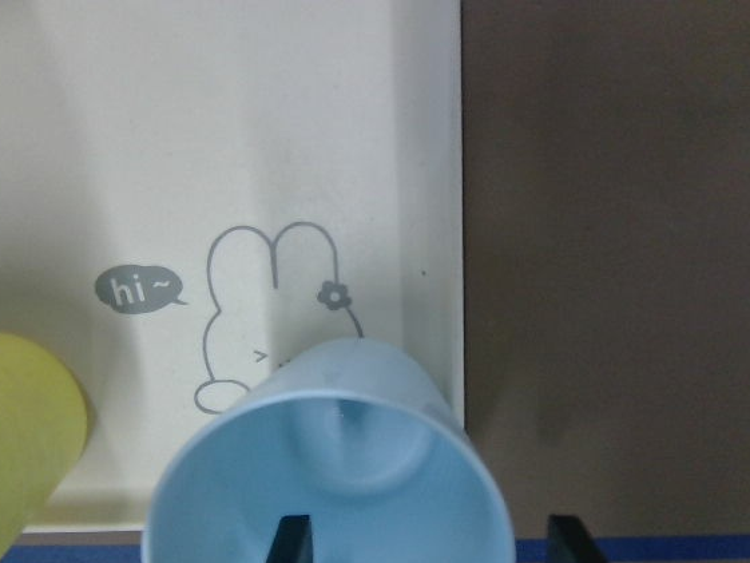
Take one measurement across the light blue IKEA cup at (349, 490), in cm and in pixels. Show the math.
True span: about 7.7 cm
Edges: (157, 490), (497, 490)
Span in pixels = 497 - 157 = 340 px
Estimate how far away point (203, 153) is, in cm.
19.2
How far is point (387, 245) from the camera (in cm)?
19.8
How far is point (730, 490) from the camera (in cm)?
21.8
